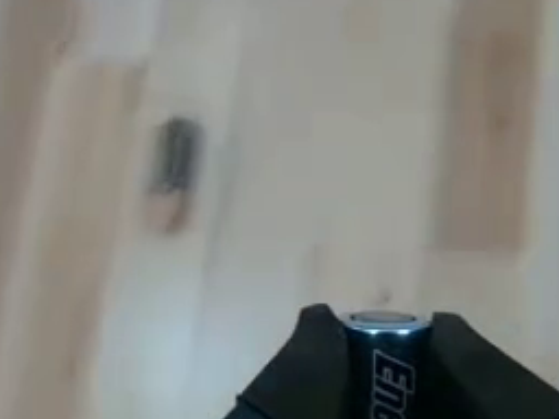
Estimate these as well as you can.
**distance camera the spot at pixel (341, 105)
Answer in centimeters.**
~31.0 centimeters

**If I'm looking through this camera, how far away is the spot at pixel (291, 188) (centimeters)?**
~30.6 centimeters

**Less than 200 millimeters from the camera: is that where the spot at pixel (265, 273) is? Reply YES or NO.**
NO

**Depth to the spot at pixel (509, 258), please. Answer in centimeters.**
~28.4 centimeters

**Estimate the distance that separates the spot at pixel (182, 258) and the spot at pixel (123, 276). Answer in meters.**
~0.027 meters

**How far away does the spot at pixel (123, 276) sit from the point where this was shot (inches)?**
~12.2 inches

